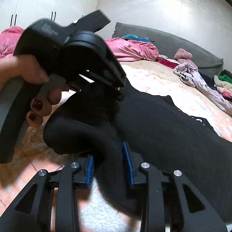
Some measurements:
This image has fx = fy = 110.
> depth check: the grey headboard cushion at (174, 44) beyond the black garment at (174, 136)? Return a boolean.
true
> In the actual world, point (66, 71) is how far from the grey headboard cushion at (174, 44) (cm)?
202.4 centimeters
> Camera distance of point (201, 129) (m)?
0.169 meters
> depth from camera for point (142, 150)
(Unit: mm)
115 millimeters
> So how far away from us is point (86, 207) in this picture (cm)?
7.1 centimeters
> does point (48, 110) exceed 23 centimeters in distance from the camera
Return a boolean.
false
